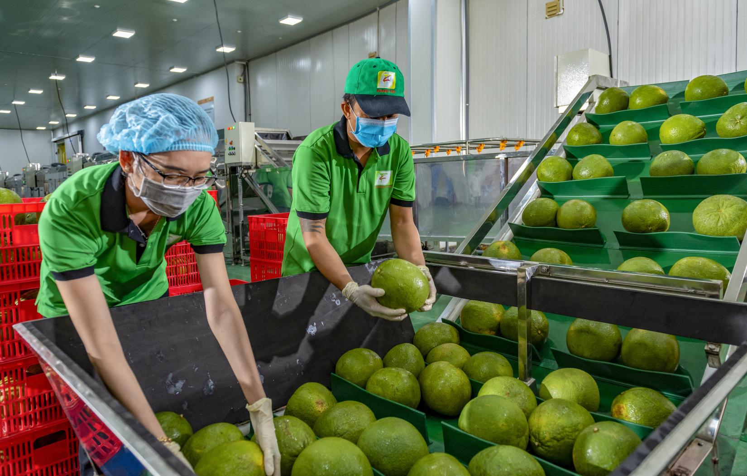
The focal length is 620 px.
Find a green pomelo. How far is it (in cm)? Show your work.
Pixel: (495, 420)
Edges: (462, 409), (528, 433)
Span in the image = √((528 - 462)² + (433 - 409)²) = 70 px
Actual span ≈ 14.8 cm
Distance = focal length · actual span / span in the image = 620 · 14.8 / 70 = 131.1 cm
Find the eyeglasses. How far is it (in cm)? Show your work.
Pixel: (182, 178)
Edges: (134, 153), (212, 186)
Span in the image = √((212 - 134)² + (186 - 153)²) = 85 px
Actual span ≈ 18.5 cm
Distance = focal length · actual span / span in the image = 620 · 18.5 / 85 = 134.9 cm
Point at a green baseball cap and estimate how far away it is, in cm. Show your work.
Pixel: (377, 87)
Edges: (353, 65), (408, 115)
Span in the image = √((408 - 353)² + (115 - 65)²) = 74 px
Actual span ≈ 21.6 cm
Distance = focal length · actual span / span in the image = 620 · 21.6 / 74 = 181.0 cm
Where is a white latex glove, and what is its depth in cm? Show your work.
Pixel: (371, 302)
Edges: (345, 286), (402, 319)
Span in the image = √((402 - 345)² + (319 - 286)²) = 66 px
Actual span ≈ 17.4 cm
Distance = focal length · actual span / span in the image = 620 · 17.4 / 66 = 163.5 cm
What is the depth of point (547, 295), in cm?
156.9
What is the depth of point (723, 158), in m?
2.025
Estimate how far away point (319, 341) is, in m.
1.777
